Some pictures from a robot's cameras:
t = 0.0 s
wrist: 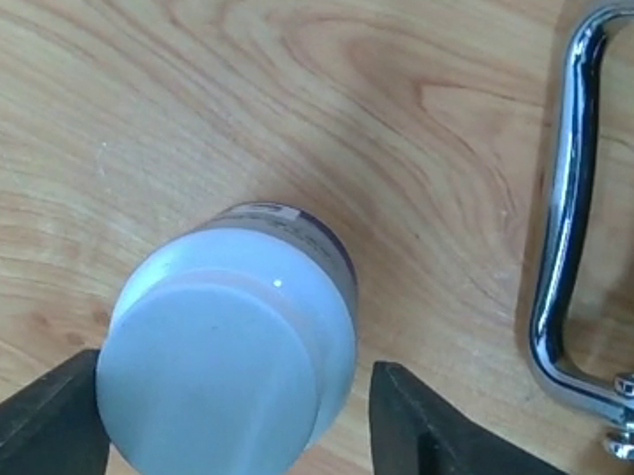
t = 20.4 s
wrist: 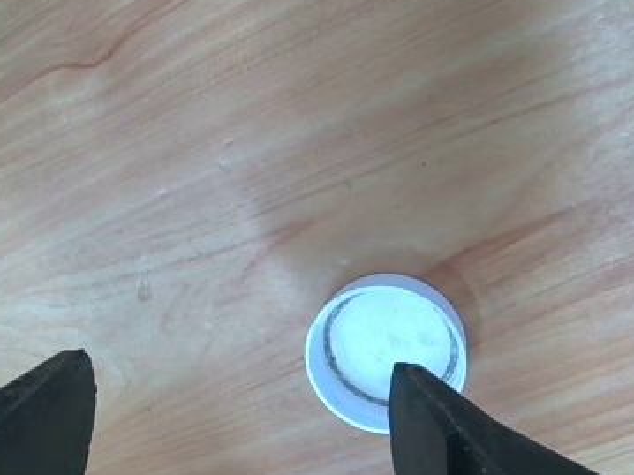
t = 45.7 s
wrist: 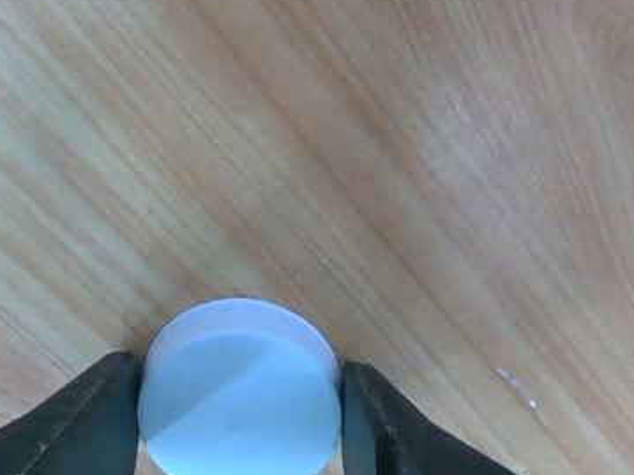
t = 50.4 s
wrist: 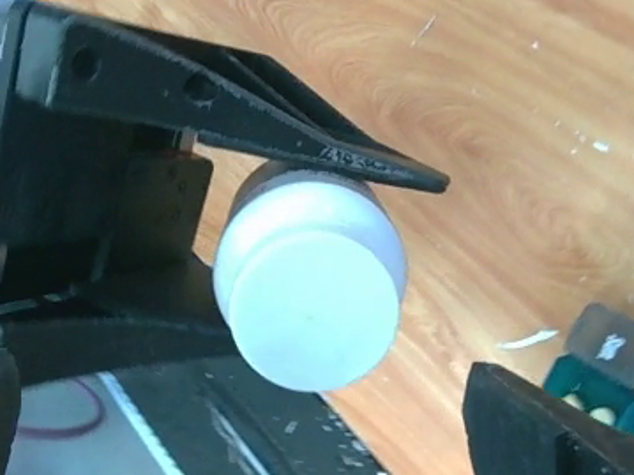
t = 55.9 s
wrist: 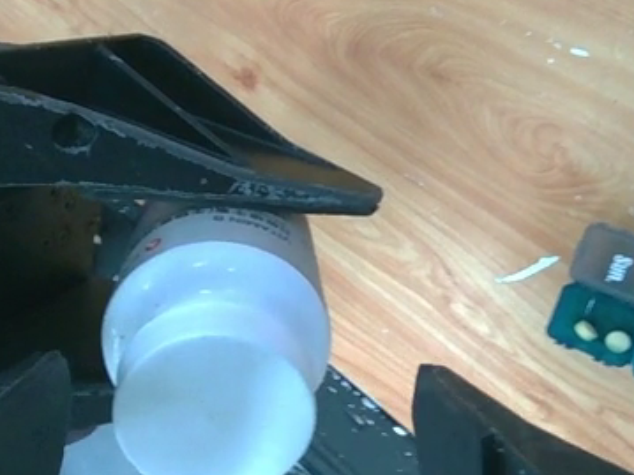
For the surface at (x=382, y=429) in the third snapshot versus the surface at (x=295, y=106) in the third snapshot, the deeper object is the surface at (x=295, y=106) in the third snapshot.
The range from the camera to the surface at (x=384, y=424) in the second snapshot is 20 centimeters.
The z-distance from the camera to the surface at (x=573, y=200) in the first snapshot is 19 centimeters.
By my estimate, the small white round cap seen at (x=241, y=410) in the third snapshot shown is 13 centimeters from the camera.
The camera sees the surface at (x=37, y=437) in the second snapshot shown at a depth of 11 centimeters.
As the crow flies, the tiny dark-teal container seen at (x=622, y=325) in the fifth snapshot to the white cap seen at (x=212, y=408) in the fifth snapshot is 27 centimeters.
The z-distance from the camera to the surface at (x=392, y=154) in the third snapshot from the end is 13 centimeters.
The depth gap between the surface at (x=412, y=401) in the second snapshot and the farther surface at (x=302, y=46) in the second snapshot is 6 centimeters.
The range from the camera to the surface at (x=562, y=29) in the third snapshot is 13 centimeters.
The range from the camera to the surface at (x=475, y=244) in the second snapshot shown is 19 centimeters.
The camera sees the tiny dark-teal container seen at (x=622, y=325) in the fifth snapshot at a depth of 35 centimeters.
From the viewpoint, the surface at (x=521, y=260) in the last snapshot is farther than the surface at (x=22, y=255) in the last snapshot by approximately 19 centimeters.
